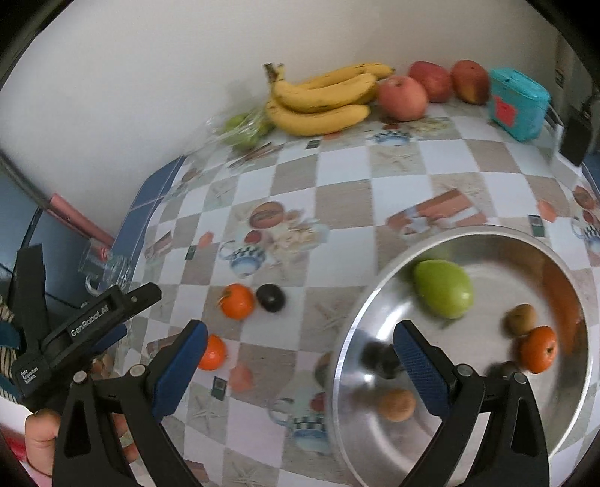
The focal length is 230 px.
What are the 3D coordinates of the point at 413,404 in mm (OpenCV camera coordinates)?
(82, 105, 125)

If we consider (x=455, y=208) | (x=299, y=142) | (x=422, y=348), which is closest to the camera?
(x=422, y=348)

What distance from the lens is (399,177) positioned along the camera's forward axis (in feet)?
0.748

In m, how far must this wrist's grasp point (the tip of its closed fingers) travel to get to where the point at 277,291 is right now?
0.087

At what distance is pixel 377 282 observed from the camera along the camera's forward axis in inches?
6.37

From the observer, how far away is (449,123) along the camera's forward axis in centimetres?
23.1

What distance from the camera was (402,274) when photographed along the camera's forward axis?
16.1 centimetres

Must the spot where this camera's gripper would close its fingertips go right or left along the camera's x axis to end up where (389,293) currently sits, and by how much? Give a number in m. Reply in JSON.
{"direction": "right", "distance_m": 0.068}

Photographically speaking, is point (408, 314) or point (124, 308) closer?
point (124, 308)

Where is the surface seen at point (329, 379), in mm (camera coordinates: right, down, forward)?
(21, 86, 145)

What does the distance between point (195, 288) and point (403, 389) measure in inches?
10.67

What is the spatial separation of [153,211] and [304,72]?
0.453 m

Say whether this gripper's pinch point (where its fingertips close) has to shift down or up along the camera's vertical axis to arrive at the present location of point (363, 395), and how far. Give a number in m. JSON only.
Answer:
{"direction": "down", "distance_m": 0.070}

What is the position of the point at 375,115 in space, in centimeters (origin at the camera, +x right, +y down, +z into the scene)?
(11.9, -22.1, 29.5)

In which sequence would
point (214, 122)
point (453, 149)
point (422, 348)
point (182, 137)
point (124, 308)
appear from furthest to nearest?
point (182, 137)
point (214, 122)
point (453, 149)
point (124, 308)
point (422, 348)

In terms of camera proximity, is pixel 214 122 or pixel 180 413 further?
pixel 214 122

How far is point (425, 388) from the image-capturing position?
0.233 feet

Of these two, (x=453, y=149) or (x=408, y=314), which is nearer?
(x=408, y=314)

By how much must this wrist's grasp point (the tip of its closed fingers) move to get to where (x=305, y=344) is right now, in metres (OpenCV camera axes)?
(0.005, 0.041, 0.068)

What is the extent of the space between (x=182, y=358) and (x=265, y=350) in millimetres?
140

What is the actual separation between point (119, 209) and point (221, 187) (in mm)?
902

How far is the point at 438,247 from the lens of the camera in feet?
0.502

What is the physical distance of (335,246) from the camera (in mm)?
228

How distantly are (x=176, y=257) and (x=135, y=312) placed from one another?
0.681 feet

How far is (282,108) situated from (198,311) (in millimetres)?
333

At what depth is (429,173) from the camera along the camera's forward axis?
0.214m

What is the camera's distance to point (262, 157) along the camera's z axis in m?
0.350
